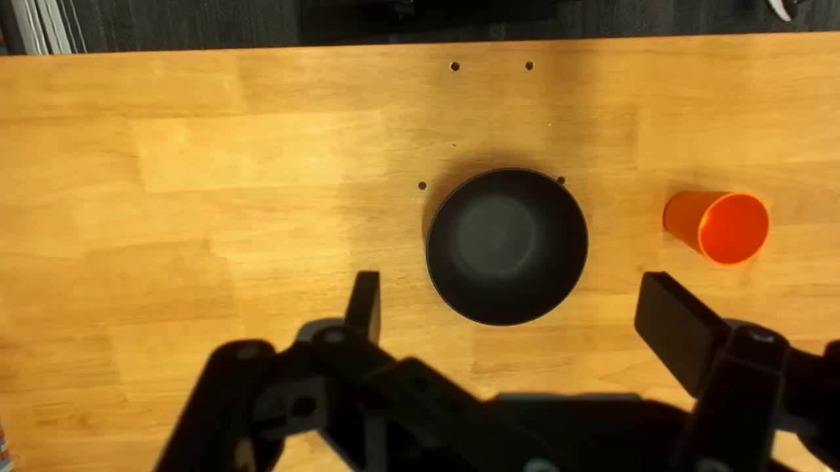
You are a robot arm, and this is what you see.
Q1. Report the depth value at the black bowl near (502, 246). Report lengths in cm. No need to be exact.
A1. 56 cm

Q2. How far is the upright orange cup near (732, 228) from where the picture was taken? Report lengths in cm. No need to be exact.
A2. 55 cm

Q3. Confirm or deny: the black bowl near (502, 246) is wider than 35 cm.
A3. No

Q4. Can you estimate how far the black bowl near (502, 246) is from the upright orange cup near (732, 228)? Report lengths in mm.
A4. 263 mm

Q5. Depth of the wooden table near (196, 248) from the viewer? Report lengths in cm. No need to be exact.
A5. 55 cm

